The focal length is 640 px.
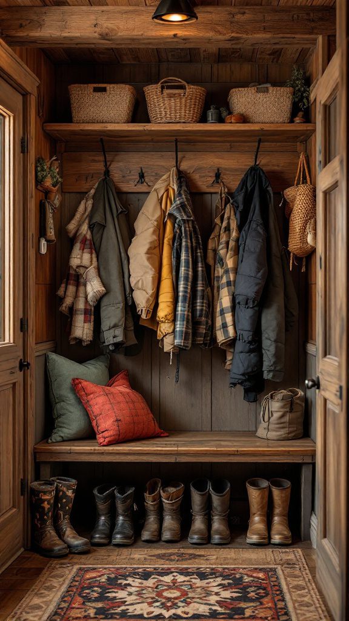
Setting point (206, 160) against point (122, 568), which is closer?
point (122, 568)

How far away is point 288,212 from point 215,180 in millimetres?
494

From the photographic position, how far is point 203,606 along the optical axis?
2.71 meters

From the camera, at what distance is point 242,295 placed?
11.5 ft

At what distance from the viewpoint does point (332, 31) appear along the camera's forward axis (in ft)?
10.6

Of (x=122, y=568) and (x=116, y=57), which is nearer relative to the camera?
(x=122, y=568)

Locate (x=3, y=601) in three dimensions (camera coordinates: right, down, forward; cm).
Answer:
(-73, 124, 275)

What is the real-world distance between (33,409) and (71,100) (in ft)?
5.85

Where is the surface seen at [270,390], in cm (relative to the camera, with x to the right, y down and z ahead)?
(59, 49, 395)

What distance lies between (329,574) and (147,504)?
3.90 feet

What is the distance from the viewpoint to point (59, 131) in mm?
3717

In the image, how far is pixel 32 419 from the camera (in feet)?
11.2

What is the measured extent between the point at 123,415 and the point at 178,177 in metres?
1.44

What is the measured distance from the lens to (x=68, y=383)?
12.0ft

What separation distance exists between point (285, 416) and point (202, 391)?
59cm

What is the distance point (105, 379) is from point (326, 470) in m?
1.49

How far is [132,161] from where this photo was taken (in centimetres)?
397

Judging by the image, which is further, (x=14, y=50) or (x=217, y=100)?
(x=217, y=100)

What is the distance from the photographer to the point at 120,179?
3.97m

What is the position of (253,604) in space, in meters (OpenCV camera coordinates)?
(0.33, 1.24, 2.71)

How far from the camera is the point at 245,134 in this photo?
12.3 feet
